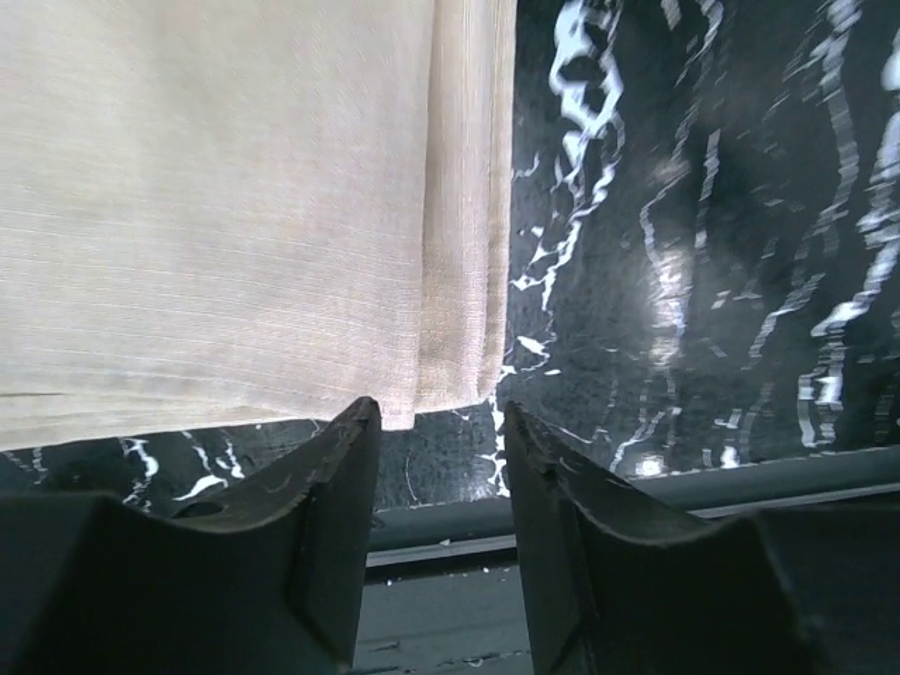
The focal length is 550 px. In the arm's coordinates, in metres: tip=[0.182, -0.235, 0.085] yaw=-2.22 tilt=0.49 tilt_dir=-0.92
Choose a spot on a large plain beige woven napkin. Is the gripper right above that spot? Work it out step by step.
Large plain beige woven napkin: at (255, 193)
Spot straight below the gripper: (422, 322)
Offset right in the image ~ -0.058 m
Offset up in the image ~ 0.049 m
Image right, in the arm's axes = (cos(yaw), sin(yaw)) = (cos(-2.22), sin(-2.22)) = (-0.605, -0.797)
Image up, in the arm's axes = (-sin(yaw), cos(yaw)) = (0.797, -0.605)
Move = offset right * image right + offset up * image up = -0.058 * (-0.605, -0.797) + 0.049 * (0.797, -0.605) = (0.074, 0.017) m
Target = tip + move = (0.182, -0.235) + (0.074, 0.017) = (0.256, -0.218) m
Length of the move = sqrt(0.074**2 + 0.017**2) = 0.076 m
Lined up (within 0.02 m)? 0.076 >= 0.02, so no
